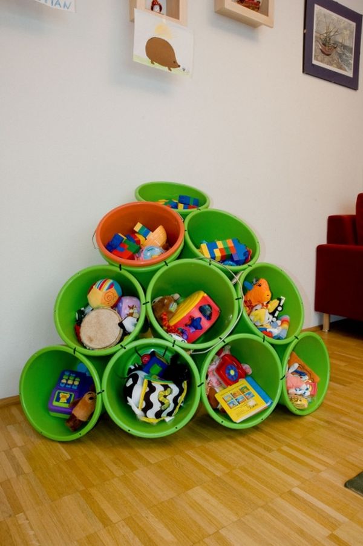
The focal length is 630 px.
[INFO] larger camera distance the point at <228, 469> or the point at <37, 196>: point at <37, 196>
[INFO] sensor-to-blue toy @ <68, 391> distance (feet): 9
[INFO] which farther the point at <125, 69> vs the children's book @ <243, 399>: point at <125, 69>
